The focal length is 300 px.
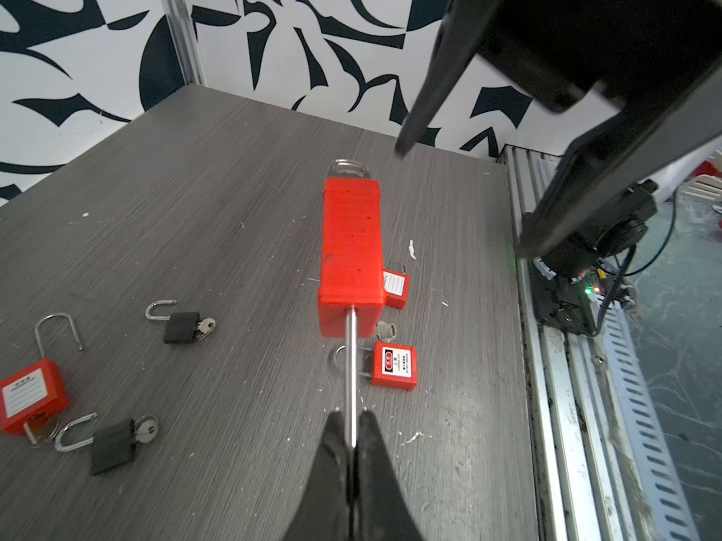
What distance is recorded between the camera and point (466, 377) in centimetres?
34.6

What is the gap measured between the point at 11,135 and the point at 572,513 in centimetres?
79.4

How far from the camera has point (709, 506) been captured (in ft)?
0.98

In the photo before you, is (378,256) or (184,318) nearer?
(378,256)

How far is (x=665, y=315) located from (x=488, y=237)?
0.24m

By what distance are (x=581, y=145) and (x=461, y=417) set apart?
268mm

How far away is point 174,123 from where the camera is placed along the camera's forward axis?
55.8 centimetres

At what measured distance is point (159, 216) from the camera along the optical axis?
0.42 meters

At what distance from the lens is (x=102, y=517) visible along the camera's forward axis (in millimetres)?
236

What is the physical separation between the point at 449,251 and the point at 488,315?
0.10 m

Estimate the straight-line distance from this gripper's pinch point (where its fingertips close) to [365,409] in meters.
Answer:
0.23

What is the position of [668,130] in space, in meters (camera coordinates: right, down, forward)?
(0.092, -0.039, 0.093)

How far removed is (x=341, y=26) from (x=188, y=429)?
2.161ft

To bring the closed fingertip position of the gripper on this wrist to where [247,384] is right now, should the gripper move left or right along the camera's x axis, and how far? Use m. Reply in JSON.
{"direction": "left", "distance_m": 0.111}

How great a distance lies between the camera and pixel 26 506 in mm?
233

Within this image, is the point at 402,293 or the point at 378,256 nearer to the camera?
the point at 378,256

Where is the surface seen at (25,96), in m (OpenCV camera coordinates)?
(-0.485, -0.235, 0.407)

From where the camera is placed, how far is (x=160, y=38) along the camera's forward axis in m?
0.59

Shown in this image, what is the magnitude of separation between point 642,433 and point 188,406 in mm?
459

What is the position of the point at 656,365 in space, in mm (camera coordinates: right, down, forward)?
(353, 107, 381)

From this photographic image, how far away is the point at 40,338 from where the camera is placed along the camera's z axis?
0.30 metres

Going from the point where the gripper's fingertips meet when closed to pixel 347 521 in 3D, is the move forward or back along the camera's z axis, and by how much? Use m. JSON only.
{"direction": "back", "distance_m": 0.034}

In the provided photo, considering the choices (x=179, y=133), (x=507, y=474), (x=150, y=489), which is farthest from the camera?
(x=179, y=133)

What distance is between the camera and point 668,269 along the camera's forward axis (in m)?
0.48

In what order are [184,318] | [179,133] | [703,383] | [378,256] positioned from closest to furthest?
1. [378,256]
2. [184,318]
3. [703,383]
4. [179,133]

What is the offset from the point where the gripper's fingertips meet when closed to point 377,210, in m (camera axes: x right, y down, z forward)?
(0.010, -0.067, 0.008)

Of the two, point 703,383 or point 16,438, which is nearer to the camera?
point 16,438
